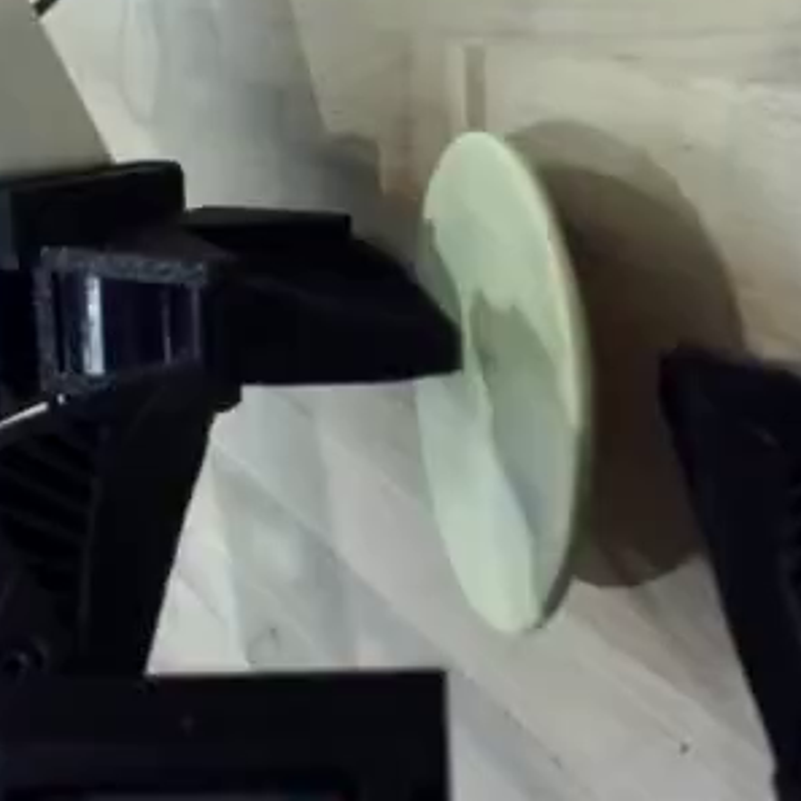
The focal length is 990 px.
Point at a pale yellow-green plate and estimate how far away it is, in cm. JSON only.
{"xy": [505, 413], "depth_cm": 22.6}
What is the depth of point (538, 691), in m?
0.271
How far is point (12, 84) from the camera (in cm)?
28.0
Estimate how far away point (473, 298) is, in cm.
24.5
